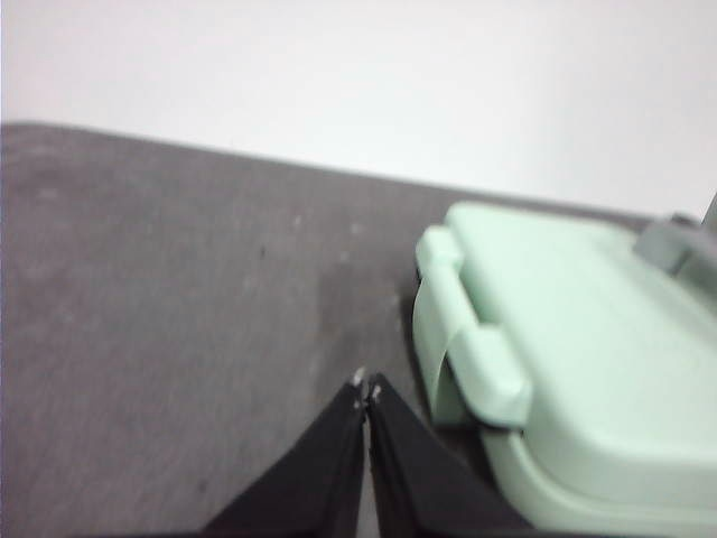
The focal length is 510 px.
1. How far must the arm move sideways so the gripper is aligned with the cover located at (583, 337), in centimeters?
11.2 centimeters right, approximately.
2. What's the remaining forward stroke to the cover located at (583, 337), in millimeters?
Close to 132 millimeters.
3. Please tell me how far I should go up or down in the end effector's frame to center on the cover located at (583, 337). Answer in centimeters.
You'd move 5.6 centimeters down.
